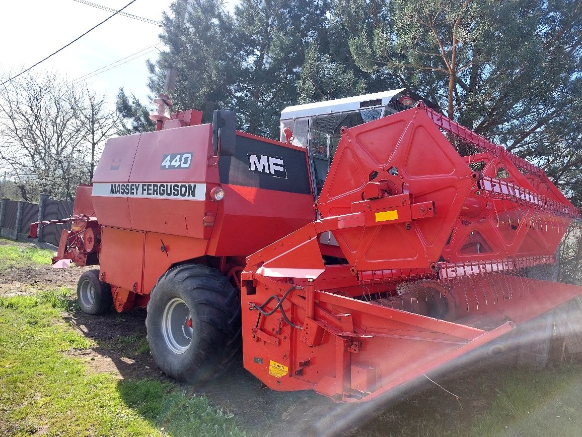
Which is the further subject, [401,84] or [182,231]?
[401,84]

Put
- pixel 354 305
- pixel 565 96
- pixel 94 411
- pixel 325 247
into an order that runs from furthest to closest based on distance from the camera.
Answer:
pixel 565 96, pixel 325 247, pixel 94 411, pixel 354 305

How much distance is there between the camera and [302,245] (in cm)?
307

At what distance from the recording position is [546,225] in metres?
4.08

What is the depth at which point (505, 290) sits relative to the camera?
12.5 feet

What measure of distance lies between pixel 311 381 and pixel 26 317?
4.47 meters

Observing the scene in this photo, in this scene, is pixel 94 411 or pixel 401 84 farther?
pixel 401 84

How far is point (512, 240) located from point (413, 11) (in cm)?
503

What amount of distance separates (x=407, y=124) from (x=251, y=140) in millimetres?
1893

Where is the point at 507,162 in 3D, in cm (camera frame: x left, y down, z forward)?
(-183, -48, 348)

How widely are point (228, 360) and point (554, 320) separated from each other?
2976 millimetres

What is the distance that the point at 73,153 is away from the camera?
66.8ft

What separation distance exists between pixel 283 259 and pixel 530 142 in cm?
579

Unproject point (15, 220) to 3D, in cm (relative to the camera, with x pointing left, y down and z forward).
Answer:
(1180, 9, 1758)

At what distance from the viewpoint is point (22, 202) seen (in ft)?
57.0

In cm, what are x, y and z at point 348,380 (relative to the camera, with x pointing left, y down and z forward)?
(-36, 102, 258)

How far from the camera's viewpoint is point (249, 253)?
4.04 m

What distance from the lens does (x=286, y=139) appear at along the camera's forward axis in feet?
15.5

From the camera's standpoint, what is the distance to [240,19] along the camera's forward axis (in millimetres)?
12430

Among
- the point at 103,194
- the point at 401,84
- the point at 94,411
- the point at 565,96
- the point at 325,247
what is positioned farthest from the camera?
the point at 401,84

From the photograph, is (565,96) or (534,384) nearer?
(534,384)

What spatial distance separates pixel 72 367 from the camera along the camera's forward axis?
398 cm

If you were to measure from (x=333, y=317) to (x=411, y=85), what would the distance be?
6.32 m
